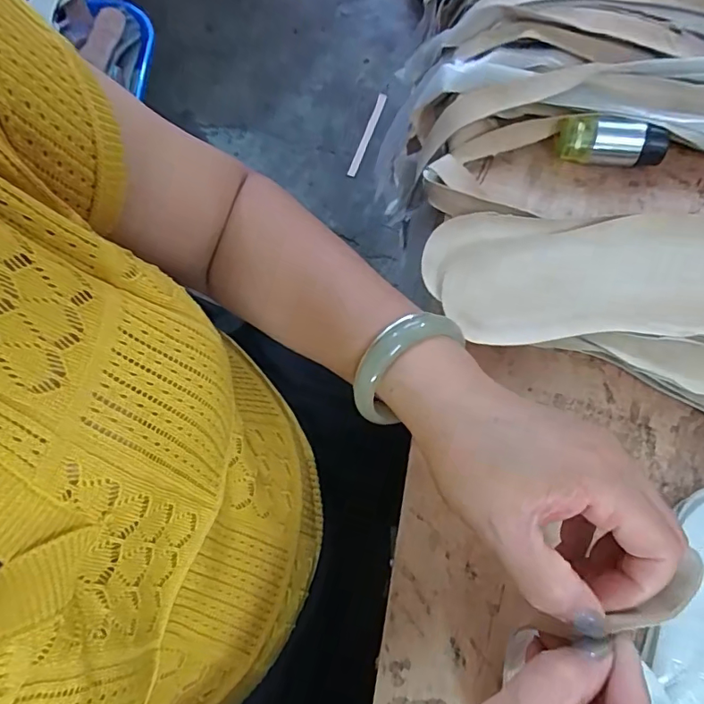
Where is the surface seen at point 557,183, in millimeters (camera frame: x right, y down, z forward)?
(168, -136, 414)

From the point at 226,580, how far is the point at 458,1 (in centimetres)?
52.8

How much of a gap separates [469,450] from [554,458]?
0.035 metres

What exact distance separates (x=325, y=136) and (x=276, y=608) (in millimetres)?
1295

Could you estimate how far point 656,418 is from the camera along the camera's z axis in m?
0.338

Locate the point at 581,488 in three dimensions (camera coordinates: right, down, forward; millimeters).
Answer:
(91, 54, 193)

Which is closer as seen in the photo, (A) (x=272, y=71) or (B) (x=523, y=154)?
(B) (x=523, y=154)

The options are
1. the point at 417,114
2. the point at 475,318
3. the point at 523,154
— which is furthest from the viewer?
the point at 417,114

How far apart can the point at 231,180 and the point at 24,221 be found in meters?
0.156

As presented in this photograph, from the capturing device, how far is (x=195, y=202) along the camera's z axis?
328mm

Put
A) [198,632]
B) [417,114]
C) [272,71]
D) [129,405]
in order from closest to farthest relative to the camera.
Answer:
[129,405], [198,632], [417,114], [272,71]

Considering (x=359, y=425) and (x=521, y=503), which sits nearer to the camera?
(x=521, y=503)

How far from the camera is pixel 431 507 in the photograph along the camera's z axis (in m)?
0.329

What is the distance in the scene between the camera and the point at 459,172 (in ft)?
1.356

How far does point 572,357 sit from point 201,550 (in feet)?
0.900

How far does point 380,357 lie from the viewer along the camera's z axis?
0.879 feet

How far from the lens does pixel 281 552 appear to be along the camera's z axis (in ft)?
1.079

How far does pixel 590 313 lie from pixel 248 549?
0.271 m

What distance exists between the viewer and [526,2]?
0.425 metres

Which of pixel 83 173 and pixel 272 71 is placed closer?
pixel 83 173

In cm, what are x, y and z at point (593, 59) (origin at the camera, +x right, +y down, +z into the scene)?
(18.9, -22.6, 40.1)

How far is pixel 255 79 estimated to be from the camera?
4.837 feet

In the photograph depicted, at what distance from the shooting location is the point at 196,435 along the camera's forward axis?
0.801ft
